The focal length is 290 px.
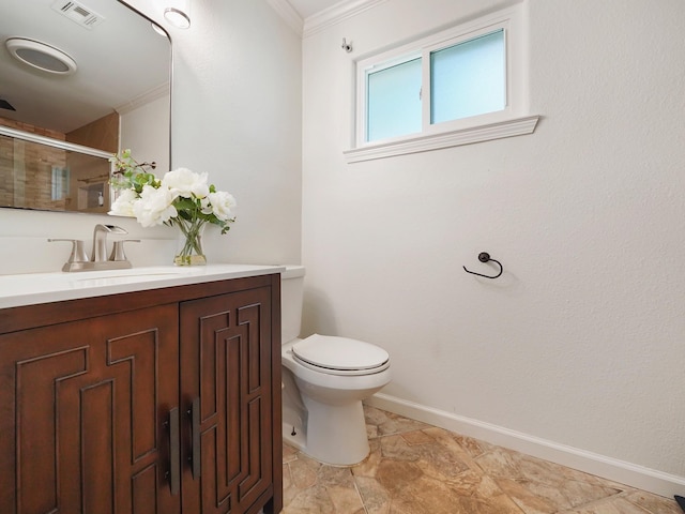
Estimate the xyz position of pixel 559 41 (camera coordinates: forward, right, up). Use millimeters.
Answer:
(1312, 975, 970)

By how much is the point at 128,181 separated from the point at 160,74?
1.65 ft

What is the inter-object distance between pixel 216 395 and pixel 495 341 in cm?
130

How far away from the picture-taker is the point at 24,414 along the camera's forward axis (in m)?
0.50

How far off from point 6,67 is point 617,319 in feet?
7.68

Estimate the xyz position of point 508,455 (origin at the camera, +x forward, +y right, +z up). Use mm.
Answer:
(1384, 790, -942)

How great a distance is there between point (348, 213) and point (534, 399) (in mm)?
1380

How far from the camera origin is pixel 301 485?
1204mm

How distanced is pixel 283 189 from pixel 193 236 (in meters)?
0.78

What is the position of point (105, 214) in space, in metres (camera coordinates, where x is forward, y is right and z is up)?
(1.06, -0.87, 0.15)

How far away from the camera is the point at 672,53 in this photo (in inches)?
44.4

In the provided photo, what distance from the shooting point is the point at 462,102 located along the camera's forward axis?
1593mm

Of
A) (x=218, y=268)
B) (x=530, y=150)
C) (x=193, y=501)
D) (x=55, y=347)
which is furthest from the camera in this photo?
(x=530, y=150)

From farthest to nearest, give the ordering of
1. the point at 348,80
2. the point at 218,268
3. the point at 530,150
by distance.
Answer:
the point at 348,80
the point at 530,150
the point at 218,268

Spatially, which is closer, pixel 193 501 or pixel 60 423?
pixel 60 423

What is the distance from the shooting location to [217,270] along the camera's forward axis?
0.97 meters

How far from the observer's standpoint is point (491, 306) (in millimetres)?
1478

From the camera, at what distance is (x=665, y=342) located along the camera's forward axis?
1159mm

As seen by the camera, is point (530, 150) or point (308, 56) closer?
point (530, 150)

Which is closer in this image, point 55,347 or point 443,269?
point 55,347

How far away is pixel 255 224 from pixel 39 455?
4.19ft

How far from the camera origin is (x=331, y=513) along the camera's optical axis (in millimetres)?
1071

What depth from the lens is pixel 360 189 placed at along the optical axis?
1.82 meters
